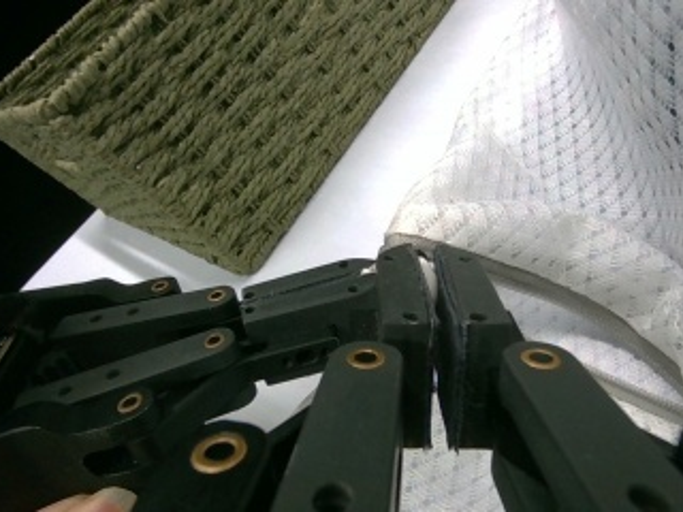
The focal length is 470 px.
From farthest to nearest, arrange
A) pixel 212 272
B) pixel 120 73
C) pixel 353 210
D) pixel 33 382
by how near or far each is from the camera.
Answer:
pixel 212 272
pixel 353 210
pixel 120 73
pixel 33 382

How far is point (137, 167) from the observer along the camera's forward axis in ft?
0.703

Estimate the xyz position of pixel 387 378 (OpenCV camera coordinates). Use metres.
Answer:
(0.007, 0.017, 0.065)

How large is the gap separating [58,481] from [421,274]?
3.27 inches

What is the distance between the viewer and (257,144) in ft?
0.812

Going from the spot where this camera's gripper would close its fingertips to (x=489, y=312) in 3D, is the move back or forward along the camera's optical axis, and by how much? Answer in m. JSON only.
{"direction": "back", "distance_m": 0.035}

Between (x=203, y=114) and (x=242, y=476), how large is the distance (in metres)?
0.204

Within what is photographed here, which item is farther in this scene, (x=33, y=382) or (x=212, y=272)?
(x=212, y=272)

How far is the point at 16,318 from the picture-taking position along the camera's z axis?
4.76 inches

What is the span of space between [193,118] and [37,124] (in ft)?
0.200

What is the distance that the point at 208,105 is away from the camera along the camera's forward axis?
227 mm

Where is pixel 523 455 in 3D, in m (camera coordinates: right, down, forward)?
(0.026, 0.028, 0.063)

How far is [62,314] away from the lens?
5.21 inches

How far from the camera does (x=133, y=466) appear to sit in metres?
0.100

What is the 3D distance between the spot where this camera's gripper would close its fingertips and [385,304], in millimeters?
31

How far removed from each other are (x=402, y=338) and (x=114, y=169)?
0.582 ft

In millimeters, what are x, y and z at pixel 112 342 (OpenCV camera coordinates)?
(-59, 22, 125)

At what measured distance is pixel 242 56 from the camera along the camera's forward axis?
0.231 m

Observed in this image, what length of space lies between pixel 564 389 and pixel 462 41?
10.70 inches

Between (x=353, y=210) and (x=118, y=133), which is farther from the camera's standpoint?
(x=353, y=210)

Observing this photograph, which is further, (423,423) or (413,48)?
(413,48)

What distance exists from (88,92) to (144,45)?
0.031 meters

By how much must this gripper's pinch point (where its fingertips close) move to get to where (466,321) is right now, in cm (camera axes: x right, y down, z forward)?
(0.1, 0.4, -3.7)

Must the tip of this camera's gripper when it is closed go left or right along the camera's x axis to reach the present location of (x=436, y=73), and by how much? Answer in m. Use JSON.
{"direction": "right", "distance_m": 0.039}

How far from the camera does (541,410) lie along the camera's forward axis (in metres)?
0.056

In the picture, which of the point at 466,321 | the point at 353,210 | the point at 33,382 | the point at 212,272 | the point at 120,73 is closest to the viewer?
the point at 466,321

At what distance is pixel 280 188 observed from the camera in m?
0.257
